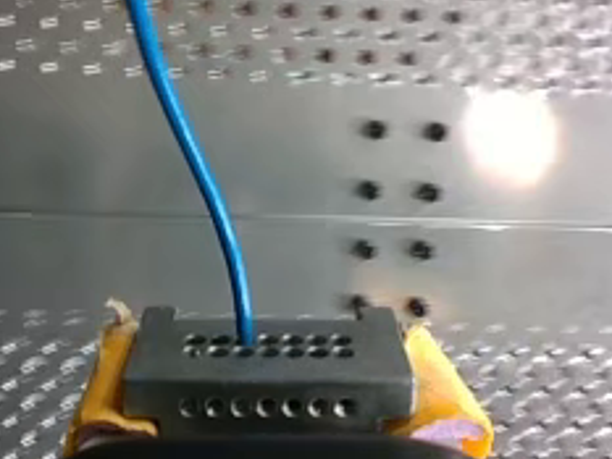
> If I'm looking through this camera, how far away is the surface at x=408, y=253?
The surface at x=408, y=253 sits about 40.8cm away.
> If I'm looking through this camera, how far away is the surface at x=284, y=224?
The surface at x=284, y=224 sits about 39.9cm away.
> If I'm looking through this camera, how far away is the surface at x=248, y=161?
The surface at x=248, y=161 sits about 39.1cm away.
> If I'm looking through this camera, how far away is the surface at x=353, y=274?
The surface at x=353, y=274 sits about 40.8cm away.
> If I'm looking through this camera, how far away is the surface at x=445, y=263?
The surface at x=445, y=263 sits about 41.2cm away.
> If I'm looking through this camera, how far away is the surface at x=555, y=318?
The surface at x=555, y=318 sits about 42.4cm away.
